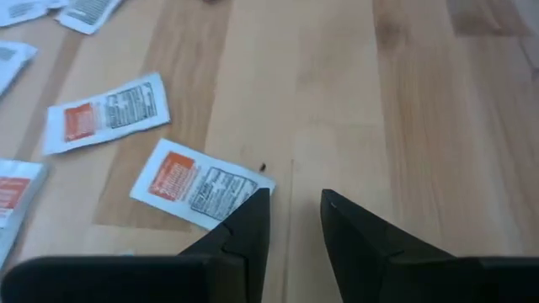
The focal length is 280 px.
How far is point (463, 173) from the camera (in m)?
0.12
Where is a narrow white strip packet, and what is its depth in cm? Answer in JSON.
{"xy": [90, 121], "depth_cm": 14.1}
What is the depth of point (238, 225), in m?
0.07
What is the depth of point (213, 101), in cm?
14.0
